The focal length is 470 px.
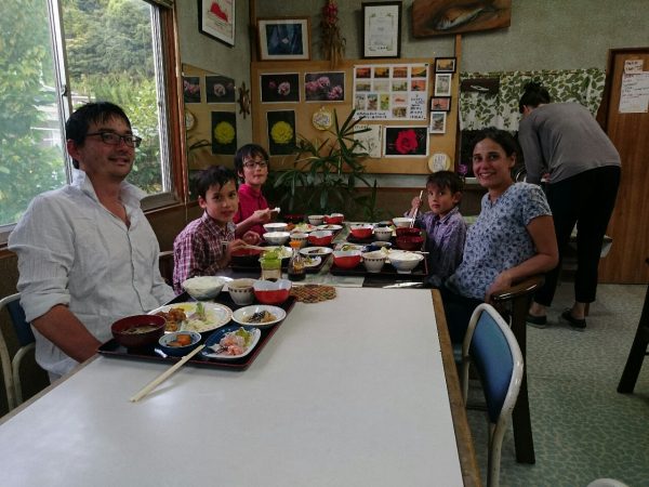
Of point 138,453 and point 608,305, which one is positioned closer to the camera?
point 138,453

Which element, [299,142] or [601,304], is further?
[299,142]

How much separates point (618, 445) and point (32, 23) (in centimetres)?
282

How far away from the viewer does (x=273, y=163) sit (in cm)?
419

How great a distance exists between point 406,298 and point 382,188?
9.10 feet

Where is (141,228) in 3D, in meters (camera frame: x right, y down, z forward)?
(-0.60, -0.05, 1.52)

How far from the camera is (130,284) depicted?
144cm

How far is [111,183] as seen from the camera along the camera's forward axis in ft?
4.77

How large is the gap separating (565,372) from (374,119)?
2.48 m

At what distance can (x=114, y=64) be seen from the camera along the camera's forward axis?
7.71 feet

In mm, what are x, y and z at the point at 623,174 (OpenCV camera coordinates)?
(2400, -551, 3748)

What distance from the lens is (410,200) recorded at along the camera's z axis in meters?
4.07

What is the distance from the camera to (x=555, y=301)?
353 cm

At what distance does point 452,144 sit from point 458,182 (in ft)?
5.74

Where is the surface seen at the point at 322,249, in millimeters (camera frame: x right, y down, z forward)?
(-7, 25, 1926)

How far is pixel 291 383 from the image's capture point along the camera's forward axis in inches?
36.1

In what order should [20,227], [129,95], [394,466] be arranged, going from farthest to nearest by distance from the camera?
1. [129,95]
2. [20,227]
3. [394,466]

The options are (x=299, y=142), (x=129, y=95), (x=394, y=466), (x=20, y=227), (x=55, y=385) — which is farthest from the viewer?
(x=299, y=142)

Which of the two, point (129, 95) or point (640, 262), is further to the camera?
point (640, 262)

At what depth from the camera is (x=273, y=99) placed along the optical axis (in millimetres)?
4078

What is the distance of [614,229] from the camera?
3846 millimetres

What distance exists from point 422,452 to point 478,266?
1.27 m

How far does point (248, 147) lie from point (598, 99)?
282 cm
